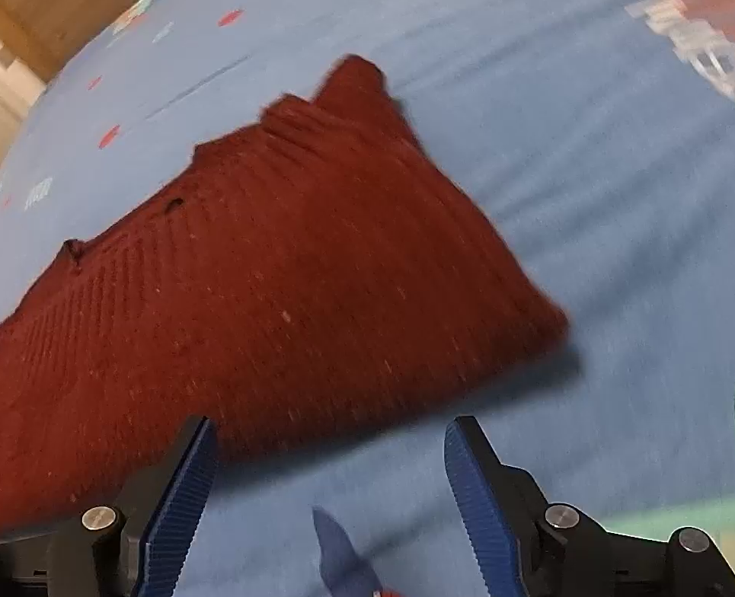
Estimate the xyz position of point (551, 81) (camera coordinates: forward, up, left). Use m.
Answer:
(0.257, 0.135, -0.116)

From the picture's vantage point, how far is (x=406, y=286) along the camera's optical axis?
19.2cm

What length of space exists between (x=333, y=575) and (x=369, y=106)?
0.238 metres

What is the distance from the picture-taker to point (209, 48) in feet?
1.792

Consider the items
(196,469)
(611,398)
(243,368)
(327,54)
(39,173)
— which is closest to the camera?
(196,469)

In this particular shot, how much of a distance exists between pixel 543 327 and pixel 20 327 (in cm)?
41.9

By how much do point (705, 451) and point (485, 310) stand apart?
10.5cm

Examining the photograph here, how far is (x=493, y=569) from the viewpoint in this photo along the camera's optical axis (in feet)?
0.241

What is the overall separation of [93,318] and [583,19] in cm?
40.4

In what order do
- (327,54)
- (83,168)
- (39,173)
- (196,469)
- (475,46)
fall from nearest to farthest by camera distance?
1. (196,469)
2. (475,46)
3. (327,54)
4. (83,168)
5. (39,173)

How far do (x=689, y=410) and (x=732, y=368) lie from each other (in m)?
0.025

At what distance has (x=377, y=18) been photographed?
0.391 meters

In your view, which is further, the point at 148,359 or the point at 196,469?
the point at 148,359

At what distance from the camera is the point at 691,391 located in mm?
147

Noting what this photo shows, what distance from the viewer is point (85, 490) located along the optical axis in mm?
207

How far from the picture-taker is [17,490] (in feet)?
0.753

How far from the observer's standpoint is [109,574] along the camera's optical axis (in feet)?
0.195

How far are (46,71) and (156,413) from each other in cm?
179.5

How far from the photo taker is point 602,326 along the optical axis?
0.579ft

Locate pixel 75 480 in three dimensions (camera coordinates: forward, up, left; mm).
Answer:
(212, -103, 161)

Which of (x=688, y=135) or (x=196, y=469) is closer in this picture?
(x=196, y=469)

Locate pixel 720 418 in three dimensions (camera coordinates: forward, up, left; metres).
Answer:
(0.136, -0.044, -0.134)
